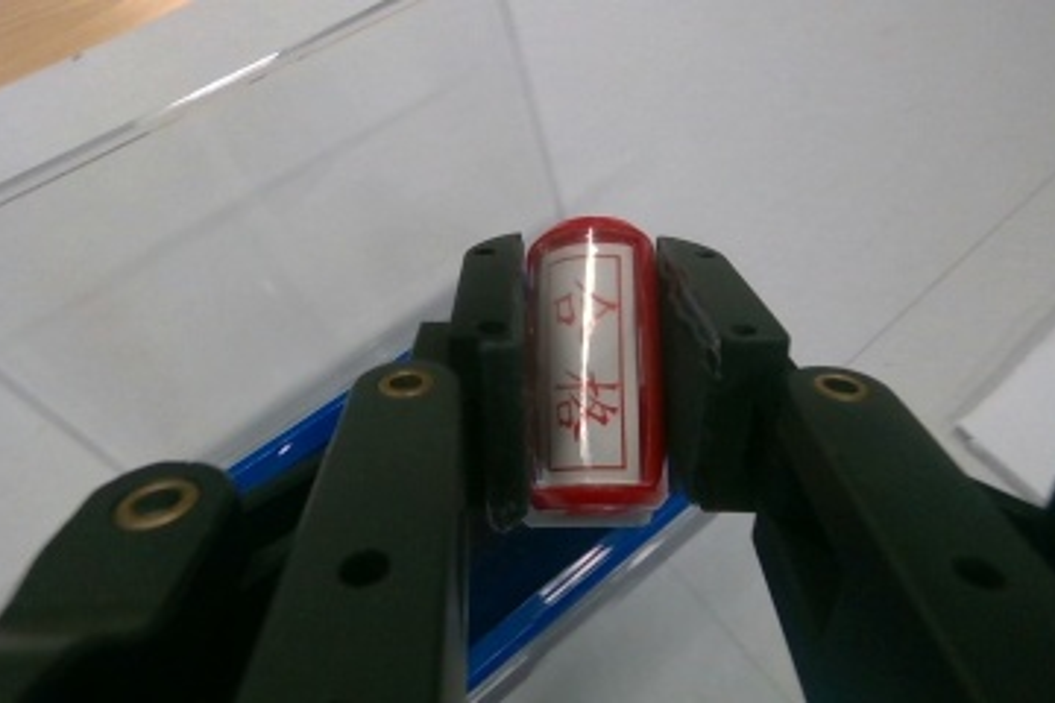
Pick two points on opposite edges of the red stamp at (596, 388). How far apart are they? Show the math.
Real size ≈ 5.0 cm
Opposite edges: (596, 218), (596, 522)
Size in pixels = 522 - 218 = 304 px
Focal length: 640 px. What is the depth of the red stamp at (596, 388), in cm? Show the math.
Depth = focal length * real size / size in pixels = 640 * 5.0 / 304 = 10.5 cm
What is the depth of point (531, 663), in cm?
16.2
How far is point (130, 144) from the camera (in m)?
0.243
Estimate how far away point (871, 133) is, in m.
0.239
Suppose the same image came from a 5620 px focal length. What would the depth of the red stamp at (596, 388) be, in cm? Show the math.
Depth = focal length * real size / size in pixels = 5620 * 5.0 / 304 = 92.4 cm
